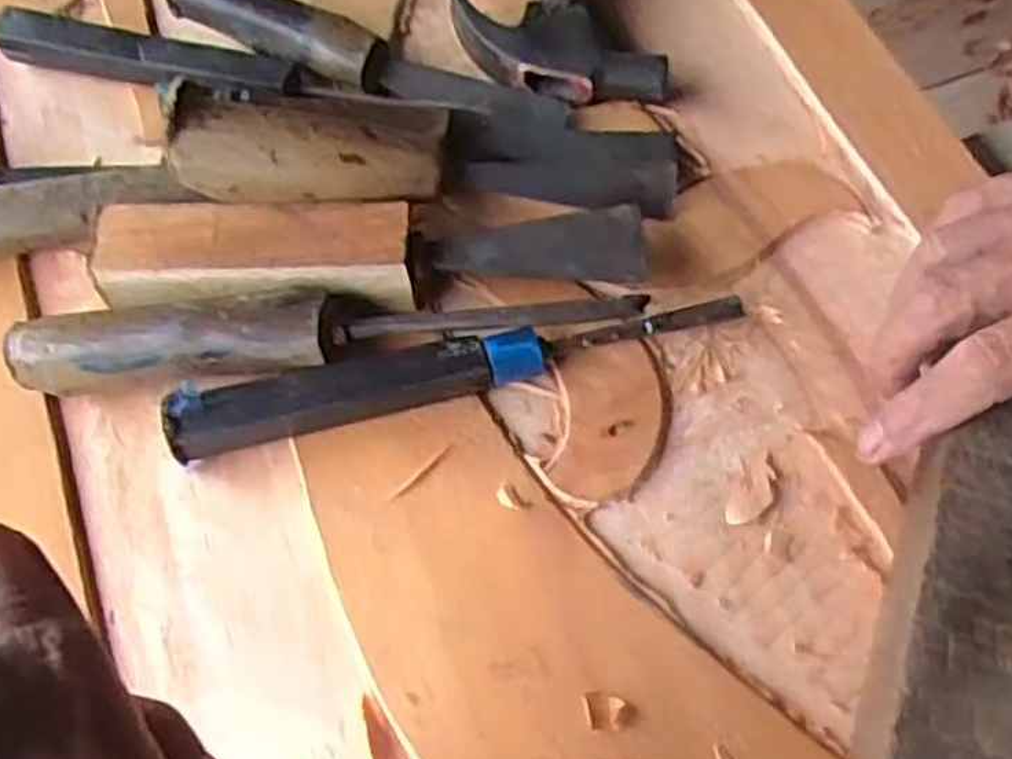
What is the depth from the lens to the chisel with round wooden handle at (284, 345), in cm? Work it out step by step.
Edges: (6, 362), (647, 297)
Actual size across the line of sight ≈ 25.2 cm
Apparent size = √((647 - 6)² + (362 - 297)²) = 644 px
Focal length ≈ 970 px
Distance from the camera = focal length · actual size / apparent size = 970 · 25.2 / 644 = 38.0 cm
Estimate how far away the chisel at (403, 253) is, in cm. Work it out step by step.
Edges: (90, 253), (646, 253)
Actual size across the line of sight ≈ 22.8 cm
Apparent size = 646 - 90 = 556 px
Distance from the camera = focal length · actual size / apparent size = 970 · 22.8 / 556 = 39.8 cm
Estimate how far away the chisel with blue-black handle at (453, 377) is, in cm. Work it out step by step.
Edges: (166, 438), (735, 295)
Actual size across the line of sight ≈ 23.1 cm
Apparent size = √((735 - 166)² + (438 - 295)²) = 587 px
Distance from the camera = focal length · actual size / apparent size = 970 · 23.1 / 587 = 38.2 cm
